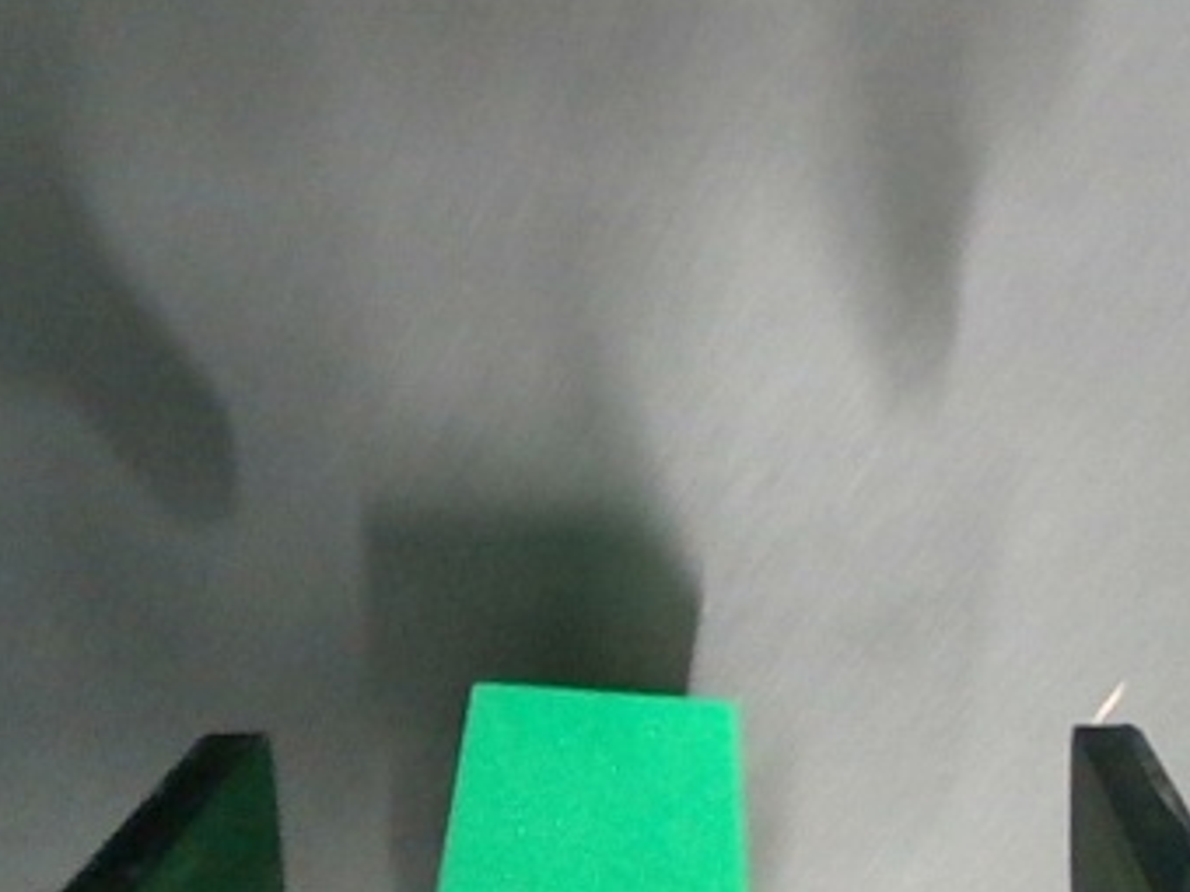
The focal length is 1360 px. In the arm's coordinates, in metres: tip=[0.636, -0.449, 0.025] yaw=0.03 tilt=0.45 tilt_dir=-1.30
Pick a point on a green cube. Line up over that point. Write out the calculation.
Green cube: pixel (586, 886)
Spot straight below the gripper: (678, 817)
Offset right in the image ≈ -0.011 m
Offset up in the image ≈ 0.002 m
Image right, in the arm's axes = (cos(yaw), sin(yaw)) = (cos(0.03), sin(0.03)) = (1.000, 0.030)
Image up, in the arm's axes = (-sin(yaw), cos(yaw)) = (-0.030, 1.000)
Move = offset right * image right + offset up * image up = -0.011 * (1.000, 0.030) + 0.002 * (-0.030, 1.000) = (-0.011, 0.002) m
Target = tip + move = (0.636, -0.449) + (-0.011, 0.002) = (0.625, -0.447) m
Distance to move = sqrt((-0.011)^2 + 0.002^2) = 0.011 m
Already lined up (within 0.02 m)? 0.011 < 0.02, so yes
